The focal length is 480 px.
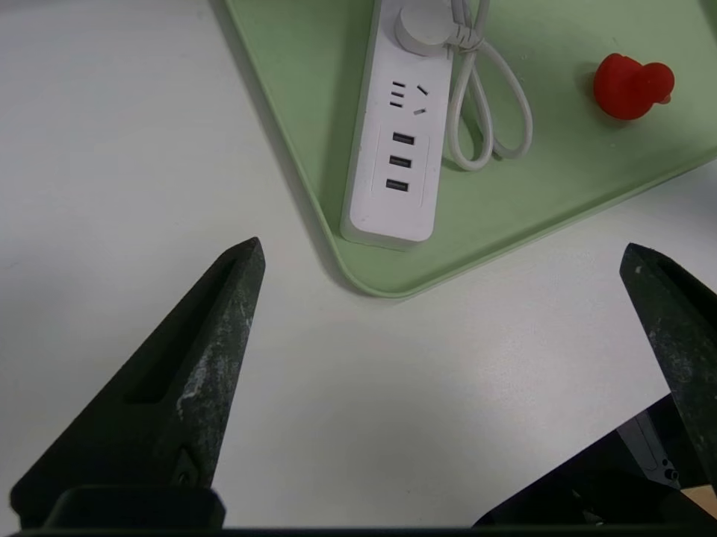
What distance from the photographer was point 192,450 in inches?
3.16

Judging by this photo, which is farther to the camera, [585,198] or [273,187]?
[585,198]

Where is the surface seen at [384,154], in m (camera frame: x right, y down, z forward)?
(0.015, -0.063, 0.267)

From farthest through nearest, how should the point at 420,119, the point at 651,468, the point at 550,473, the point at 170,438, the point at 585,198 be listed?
1. the point at 651,468
2. the point at 585,198
3. the point at 550,473
4. the point at 420,119
5. the point at 170,438

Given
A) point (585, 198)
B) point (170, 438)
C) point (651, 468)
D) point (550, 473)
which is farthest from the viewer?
point (651, 468)

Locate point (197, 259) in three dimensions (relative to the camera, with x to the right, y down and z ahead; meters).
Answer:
(-0.087, -0.005, 0.274)

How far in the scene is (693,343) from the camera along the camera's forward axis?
3.38 inches

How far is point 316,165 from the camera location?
0.291 metres

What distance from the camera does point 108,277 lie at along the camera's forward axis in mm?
264

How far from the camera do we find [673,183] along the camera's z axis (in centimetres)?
34.6

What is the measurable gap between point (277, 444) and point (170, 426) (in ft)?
0.685

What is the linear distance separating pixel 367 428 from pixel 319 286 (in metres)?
0.087

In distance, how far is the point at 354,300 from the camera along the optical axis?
0.287 meters

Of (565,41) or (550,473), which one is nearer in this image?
(550,473)

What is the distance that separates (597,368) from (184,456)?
305 millimetres

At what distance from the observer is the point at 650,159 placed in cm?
34.2

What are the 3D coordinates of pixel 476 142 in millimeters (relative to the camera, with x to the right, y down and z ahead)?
(79, -84, 314)

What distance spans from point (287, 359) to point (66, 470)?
210 millimetres

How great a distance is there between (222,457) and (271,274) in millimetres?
101

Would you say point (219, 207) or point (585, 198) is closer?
point (219, 207)

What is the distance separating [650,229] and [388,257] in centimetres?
20.3

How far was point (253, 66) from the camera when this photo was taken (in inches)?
11.13

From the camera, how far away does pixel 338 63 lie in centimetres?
30.2
